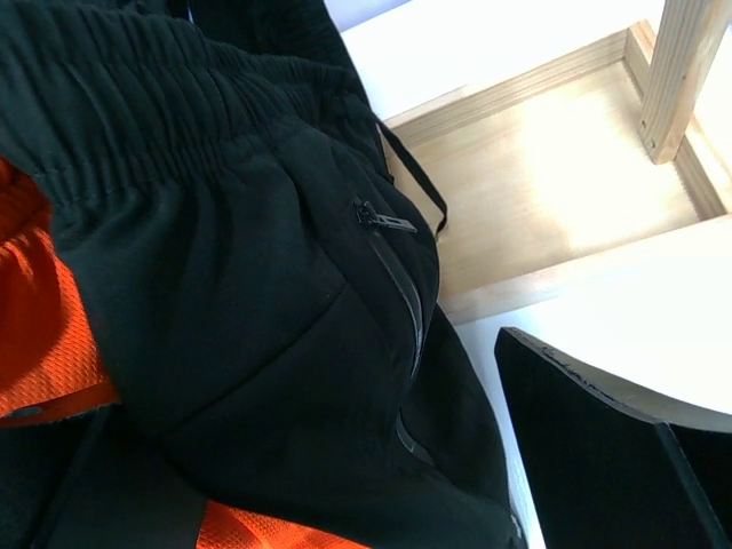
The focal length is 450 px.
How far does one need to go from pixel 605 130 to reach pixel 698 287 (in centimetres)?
16.4

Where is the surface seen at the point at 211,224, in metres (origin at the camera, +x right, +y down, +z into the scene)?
(-0.037, -0.013, 0.104)

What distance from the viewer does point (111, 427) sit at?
0.252ft

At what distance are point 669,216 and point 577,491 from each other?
36.1cm

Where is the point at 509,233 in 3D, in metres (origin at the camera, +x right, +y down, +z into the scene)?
(0.133, -0.043, 0.431)

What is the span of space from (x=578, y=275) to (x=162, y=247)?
1.214 ft

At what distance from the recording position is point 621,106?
0.415m

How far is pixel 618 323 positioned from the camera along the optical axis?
0.374 meters

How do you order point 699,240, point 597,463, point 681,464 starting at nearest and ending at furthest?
point 681,464, point 597,463, point 699,240

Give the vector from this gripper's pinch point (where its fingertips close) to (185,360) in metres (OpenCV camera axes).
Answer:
(-0.036, 0.000, -0.059)

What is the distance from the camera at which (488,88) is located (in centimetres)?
46.7

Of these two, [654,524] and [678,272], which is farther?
[678,272]

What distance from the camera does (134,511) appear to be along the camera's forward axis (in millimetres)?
84

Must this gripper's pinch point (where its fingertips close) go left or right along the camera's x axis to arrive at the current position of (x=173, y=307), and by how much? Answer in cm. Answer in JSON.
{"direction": "left", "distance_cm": 3.9}

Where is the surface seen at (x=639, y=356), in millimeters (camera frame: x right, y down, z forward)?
(220, 64, 363)

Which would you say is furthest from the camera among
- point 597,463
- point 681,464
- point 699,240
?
point 699,240

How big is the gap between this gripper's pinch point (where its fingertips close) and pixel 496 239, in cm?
31.7

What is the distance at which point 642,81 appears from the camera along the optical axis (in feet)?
1.329

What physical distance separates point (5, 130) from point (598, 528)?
0.445ft

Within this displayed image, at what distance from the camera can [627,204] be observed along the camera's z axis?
0.391 m

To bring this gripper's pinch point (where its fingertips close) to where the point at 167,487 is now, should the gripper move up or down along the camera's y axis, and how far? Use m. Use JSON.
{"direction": "down", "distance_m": 0.029}

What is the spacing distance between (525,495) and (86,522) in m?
0.380

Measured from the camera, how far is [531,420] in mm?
121

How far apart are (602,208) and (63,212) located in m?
0.415

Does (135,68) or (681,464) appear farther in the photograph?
(135,68)

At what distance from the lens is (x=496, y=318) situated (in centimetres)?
41.4
